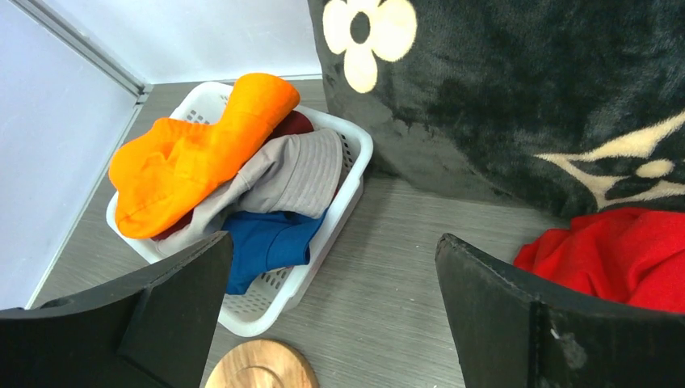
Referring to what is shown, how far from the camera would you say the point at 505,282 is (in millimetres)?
90

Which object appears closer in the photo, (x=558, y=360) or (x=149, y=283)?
(x=558, y=360)

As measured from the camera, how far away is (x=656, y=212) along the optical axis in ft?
0.762

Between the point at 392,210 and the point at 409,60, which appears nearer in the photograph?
the point at 409,60

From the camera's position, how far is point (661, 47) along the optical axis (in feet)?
0.673

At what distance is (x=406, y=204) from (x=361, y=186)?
65mm

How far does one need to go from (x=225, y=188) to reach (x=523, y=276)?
30.0 cm

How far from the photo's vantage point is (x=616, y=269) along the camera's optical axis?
0.788 feet

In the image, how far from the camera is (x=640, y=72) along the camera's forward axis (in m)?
0.216

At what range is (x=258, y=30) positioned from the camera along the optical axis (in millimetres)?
583

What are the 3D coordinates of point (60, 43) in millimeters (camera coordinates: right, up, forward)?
(-569, 318, 708)

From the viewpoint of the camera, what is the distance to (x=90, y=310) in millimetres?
66

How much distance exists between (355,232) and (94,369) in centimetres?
40.7

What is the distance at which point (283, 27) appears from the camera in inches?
22.17

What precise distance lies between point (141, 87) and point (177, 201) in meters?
0.664

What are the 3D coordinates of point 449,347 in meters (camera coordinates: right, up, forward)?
(0.119, -0.159, 0.372)

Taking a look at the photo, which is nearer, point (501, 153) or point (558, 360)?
point (558, 360)
